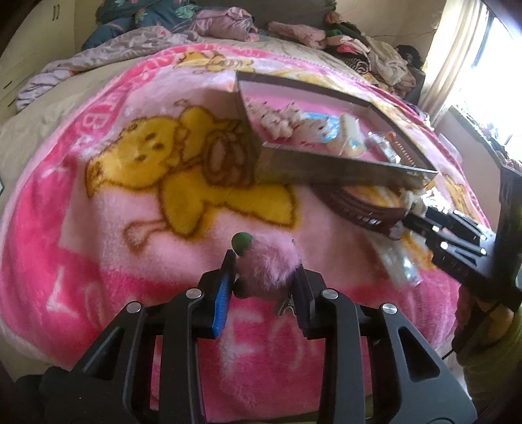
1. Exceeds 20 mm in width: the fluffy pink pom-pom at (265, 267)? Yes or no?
yes
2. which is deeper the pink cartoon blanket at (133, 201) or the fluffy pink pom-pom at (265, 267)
the pink cartoon blanket
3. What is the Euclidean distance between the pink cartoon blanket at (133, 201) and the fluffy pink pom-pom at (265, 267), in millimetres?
113 mm
